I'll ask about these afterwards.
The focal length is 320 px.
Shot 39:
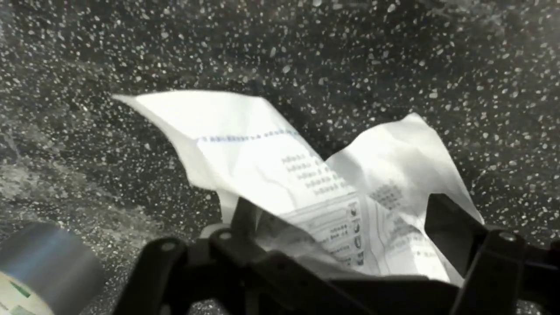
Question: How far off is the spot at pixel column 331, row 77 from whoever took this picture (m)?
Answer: 0.154

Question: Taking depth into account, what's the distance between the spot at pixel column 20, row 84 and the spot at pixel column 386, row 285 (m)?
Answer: 0.230

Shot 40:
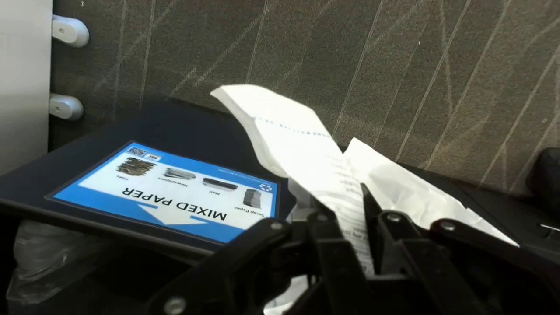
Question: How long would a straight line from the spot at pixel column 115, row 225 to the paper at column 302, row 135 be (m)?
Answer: 0.315

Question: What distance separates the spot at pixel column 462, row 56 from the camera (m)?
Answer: 0.939

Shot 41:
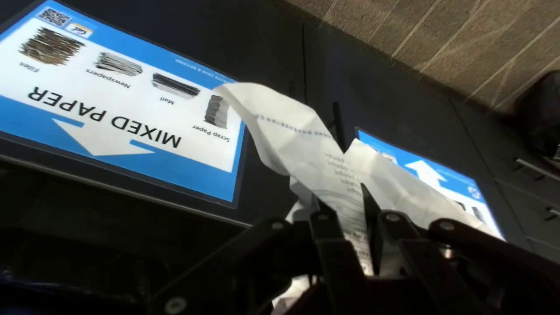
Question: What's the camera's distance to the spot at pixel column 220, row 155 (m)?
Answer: 0.369

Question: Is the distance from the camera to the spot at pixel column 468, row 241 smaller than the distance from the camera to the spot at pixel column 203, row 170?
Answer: Yes.

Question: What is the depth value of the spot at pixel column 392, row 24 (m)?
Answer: 0.849

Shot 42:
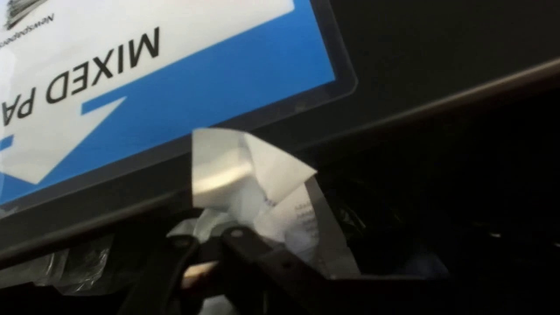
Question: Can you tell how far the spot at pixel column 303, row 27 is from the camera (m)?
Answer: 0.126

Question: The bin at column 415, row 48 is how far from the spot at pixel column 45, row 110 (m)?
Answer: 0.175

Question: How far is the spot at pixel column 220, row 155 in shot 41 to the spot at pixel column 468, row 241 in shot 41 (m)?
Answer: 0.293

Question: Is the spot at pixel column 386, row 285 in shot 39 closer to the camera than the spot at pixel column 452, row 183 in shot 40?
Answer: Yes.

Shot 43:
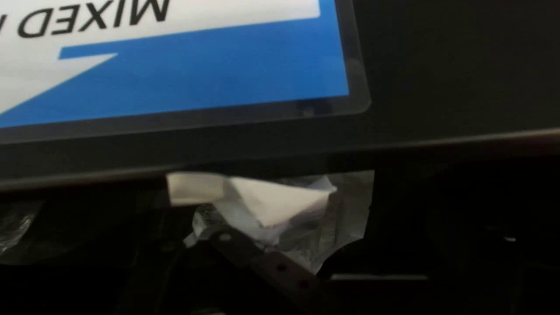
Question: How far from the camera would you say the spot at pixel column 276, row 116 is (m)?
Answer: 0.112

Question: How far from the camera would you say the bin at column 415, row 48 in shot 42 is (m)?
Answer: 0.108

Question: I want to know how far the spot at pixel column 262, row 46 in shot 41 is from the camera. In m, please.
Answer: 0.581

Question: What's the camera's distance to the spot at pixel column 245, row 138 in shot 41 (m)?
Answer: 0.407

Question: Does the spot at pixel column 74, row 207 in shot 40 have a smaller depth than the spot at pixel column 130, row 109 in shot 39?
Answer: No.

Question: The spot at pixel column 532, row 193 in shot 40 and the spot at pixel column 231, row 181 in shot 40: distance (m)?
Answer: 1.058

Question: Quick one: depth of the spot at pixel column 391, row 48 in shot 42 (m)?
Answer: 0.111

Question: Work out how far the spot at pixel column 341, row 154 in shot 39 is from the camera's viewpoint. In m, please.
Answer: 0.170

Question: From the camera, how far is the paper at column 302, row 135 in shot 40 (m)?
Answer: 0.161

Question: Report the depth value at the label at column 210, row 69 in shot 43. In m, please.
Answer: 0.123

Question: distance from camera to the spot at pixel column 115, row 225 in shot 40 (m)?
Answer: 0.381

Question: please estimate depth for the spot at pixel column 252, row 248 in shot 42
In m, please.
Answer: 0.106

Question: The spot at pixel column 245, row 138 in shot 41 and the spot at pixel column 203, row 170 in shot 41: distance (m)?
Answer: 0.082

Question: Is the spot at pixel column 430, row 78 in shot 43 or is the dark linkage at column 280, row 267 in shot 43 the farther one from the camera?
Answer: spot at pixel column 430, row 78 in shot 43

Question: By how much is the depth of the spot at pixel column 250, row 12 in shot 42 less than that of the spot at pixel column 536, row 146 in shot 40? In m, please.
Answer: 0.884

